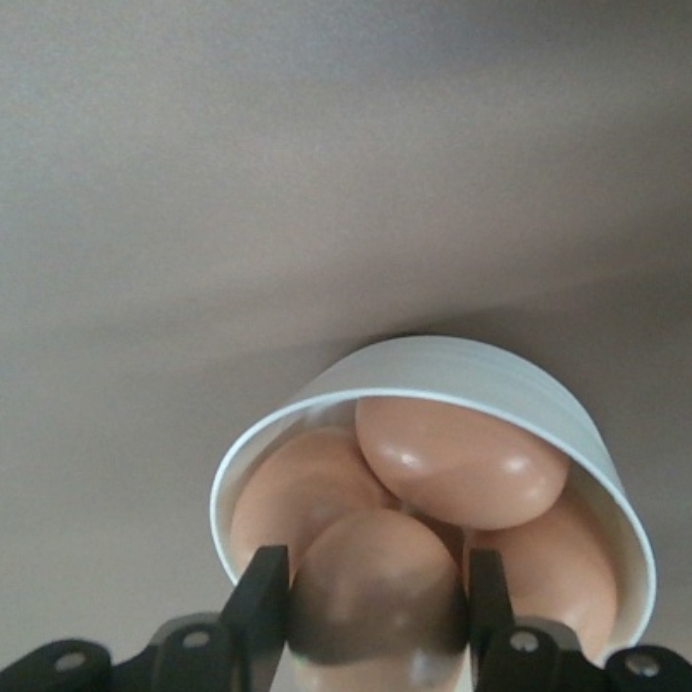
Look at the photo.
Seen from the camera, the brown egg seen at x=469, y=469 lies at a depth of 157 millimeters.
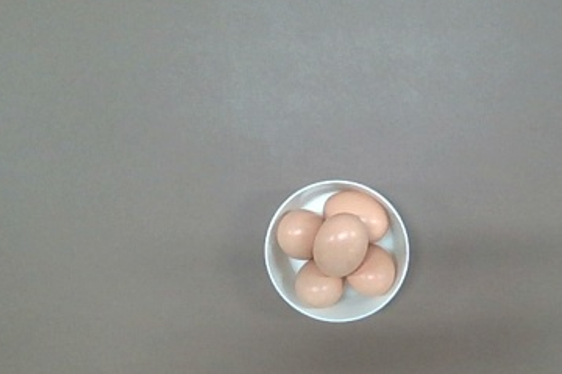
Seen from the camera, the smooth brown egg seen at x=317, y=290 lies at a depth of 499 millimeters.
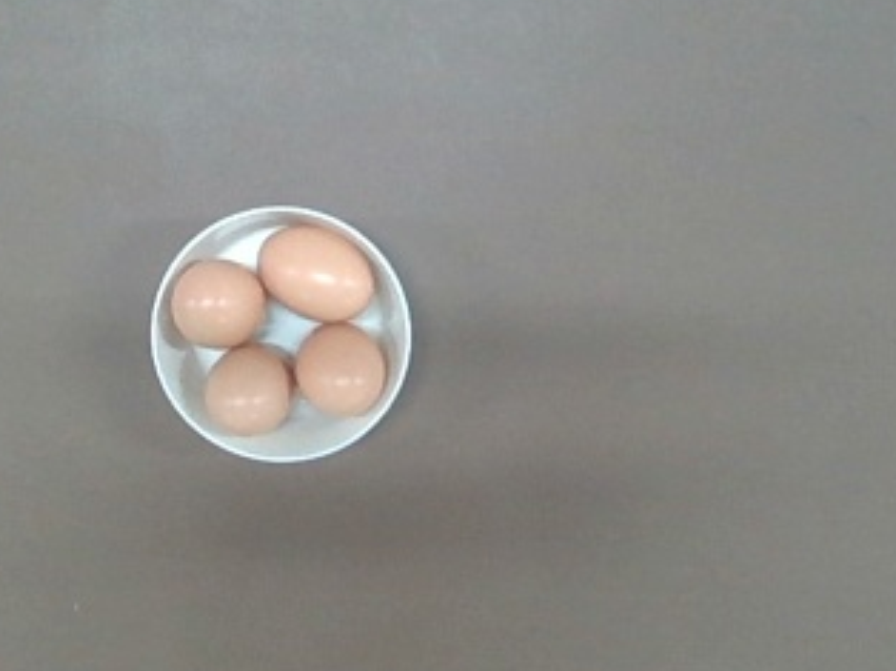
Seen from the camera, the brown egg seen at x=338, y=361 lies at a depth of 508 millimeters.
